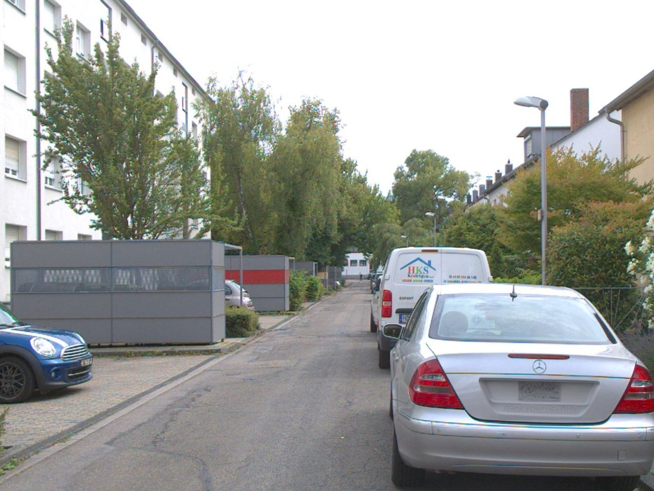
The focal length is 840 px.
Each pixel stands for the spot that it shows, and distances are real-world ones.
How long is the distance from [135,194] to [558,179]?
12.2 metres

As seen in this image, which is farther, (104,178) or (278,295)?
(278,295)

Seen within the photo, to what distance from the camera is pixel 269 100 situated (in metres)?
53.4

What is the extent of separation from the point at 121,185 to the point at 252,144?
24879 mm

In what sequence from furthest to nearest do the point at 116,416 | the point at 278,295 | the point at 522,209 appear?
the point at 278,295 > the point at 522,209 > the point at 116,416

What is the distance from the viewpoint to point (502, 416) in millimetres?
5159

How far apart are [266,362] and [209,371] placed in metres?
1.16

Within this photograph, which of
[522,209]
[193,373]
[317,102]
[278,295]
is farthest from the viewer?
[317,102]

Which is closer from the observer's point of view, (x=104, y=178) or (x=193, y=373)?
(x=193, y=373)

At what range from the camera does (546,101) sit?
1539 centimetres

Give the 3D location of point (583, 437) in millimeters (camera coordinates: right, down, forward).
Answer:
(1551, 1107, 4978)

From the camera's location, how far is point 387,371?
13.5 metres

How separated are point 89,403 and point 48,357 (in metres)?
1.06

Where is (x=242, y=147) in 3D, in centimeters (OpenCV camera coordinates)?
(-479, -529, 4796)

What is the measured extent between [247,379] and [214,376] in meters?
0.93

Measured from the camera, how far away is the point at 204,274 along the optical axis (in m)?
19.0

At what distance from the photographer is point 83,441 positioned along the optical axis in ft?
27.4

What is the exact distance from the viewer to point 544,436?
5.00 meters

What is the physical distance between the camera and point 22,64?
2989 cm

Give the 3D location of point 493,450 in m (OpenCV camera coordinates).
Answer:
(1.00, 1.17, 4.97)

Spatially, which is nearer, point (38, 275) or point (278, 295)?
point (38, 275)

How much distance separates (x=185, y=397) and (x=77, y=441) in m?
3.09

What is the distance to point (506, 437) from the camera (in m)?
5.05
